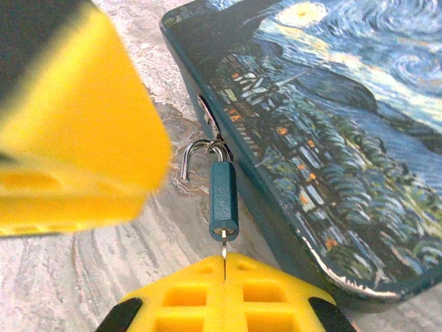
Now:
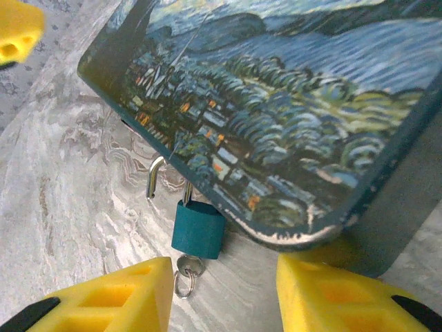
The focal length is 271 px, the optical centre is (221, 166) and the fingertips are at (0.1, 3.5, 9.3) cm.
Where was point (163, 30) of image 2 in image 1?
[273, 46]
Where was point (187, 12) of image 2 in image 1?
[303, 45]
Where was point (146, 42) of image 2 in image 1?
[252, 45]
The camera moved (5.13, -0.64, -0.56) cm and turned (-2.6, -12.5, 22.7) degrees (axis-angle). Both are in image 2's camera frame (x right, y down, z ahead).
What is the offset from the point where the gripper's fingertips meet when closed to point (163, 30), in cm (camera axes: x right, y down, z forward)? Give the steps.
Same point in image 1: (273, 46)
Lens distortion: small
With the camera's turn undone = (273, 46) rotated by (2.6, 12.5, -22.7) degrees = (280, 1)
Shift in x = 280 - 163 = 117 px
Pixels from centre = 280 - 221 = 59 px
Depth = (focal length * move right - pixels from centre * move ahead) / shift = (271 * 5.13 - 59 * (-0.56)) / 117 = (1390.23 - (-33.04)) / 117 = 1423.27 / 117 = 12.2 cm
Right of the camera = (x - centre x) * depth / focal length = (163 - 221) * 12.2 / 271 = -2.6 cm
Down from the camera = (y - centre y) * depth / focal length = (30 - 166) * 12.2 / 271 = -6.1 cm
Offset = (right, down, depth) - fingertips = (-2.6, -6.1, 12.2) - (0.1, 3.5, 9.3) = (-2.7, -9.6, 2.9) cm
Is that point where the fingertips would close? no
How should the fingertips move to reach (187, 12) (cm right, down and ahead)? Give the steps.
Same point in image 1: (303, 45)
Lens distortion: small
With the camera's turn undone = (303, 45) rotated by (2.6, 12.5, -22.7) degrees = (311, -17)
Shift in x = 311 - 187 = 124 px
Pixels from centre = 311 - 221 = 90 px
Depth = (focal length * move right - pixels from centre * move ahead) / shift = (271 * 5.13 - 90 * (-0.56)) / 124 = (1390.23 - (-50.4)) / 124 = 1440.63 / 124 = 11.6 cm
Right of the camera = (x - centre x) * depth / focal length = (187 - 221) * 11.6 / 271 = -1.5 cm
Down from the camera = (y - centre y) * depth / focal length = (12 - 166) * 11.6 / 271 = -6.6 cm
Offset = (right, down, depth) - fingertips = (-1.5, -6.6, 11.6) - (0.1, 3.5, 9.3) = (-1.6, -10.1, 2.3) cm
Is that point where the fingertips would close? no
